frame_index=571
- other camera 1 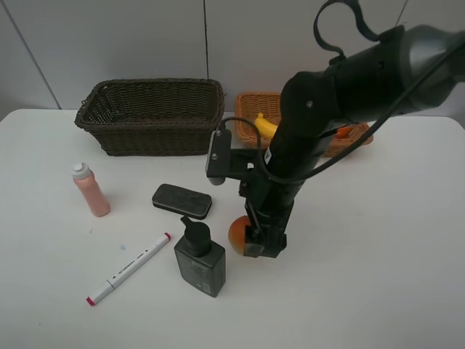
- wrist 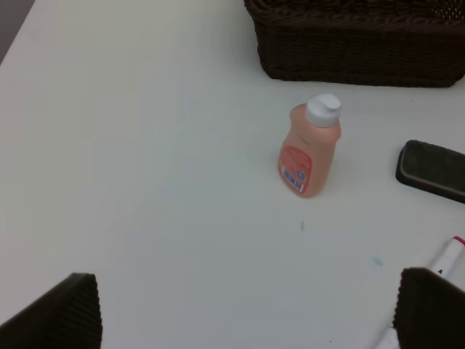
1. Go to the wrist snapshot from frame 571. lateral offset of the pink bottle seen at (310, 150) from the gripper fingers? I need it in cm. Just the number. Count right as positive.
5.9
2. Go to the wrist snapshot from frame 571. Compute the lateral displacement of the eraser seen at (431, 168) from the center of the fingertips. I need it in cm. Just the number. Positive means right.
19.0
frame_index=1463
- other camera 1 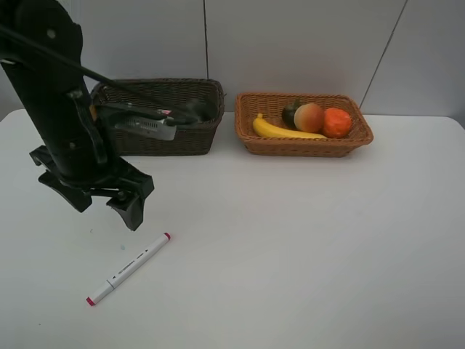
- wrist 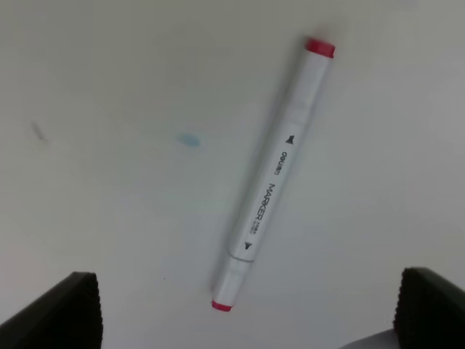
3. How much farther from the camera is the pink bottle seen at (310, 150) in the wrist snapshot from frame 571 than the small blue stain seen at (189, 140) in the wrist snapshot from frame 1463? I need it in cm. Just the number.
14.6
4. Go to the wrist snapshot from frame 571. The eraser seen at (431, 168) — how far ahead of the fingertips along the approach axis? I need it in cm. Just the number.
30.2
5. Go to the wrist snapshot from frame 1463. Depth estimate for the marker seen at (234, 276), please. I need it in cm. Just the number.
24.5
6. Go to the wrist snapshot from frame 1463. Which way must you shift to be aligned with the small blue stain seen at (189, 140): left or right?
left
